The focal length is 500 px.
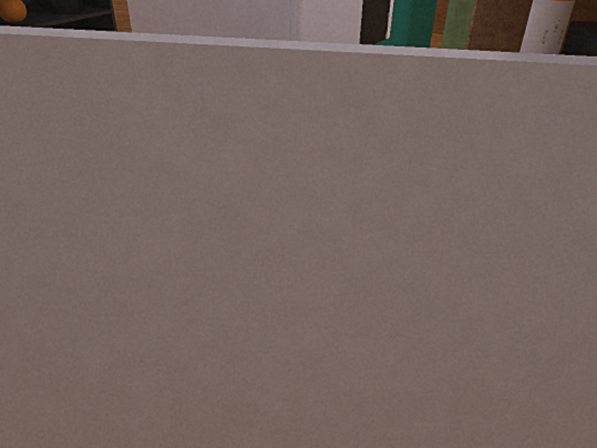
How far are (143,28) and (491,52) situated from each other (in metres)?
0.79

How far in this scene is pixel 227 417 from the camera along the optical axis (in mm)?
590

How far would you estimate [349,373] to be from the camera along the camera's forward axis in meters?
0.52

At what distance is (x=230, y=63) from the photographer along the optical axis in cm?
34.7

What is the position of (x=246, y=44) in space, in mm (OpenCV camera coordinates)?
(-36, -124, 342)

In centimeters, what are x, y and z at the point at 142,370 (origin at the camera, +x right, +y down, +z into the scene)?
(-17.3, 16.2, 55.9)

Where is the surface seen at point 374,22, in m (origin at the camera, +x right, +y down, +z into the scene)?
(0.150, -0.395, 0.973)

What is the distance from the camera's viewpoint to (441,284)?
0.43 metres

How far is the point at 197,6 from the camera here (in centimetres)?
83.5

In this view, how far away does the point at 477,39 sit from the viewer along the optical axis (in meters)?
0.85

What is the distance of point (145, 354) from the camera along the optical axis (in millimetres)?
543

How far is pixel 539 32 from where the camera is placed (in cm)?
70.3

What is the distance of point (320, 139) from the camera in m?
0.37

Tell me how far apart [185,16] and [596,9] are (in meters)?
0.71
